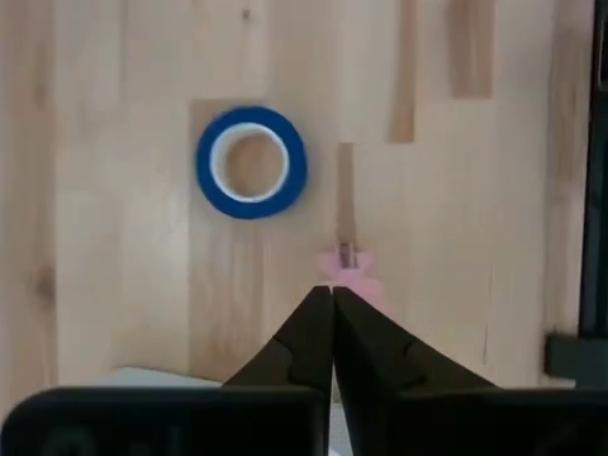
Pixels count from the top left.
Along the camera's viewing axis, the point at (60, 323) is 10 inches out.
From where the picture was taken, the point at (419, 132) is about 10 inches away.
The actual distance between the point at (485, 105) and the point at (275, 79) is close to 5 inches.
